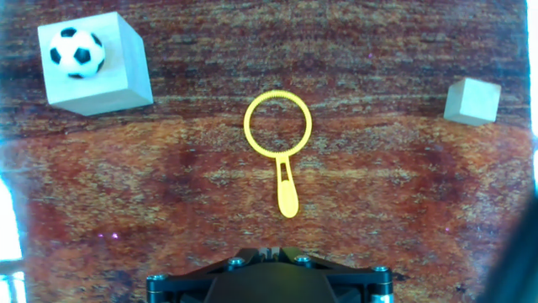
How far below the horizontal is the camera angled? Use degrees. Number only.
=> 86
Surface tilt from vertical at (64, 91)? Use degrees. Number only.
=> 80
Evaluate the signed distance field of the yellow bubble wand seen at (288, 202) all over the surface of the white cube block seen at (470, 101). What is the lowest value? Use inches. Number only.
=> 4.5
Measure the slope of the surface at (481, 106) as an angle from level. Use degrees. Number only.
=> 3
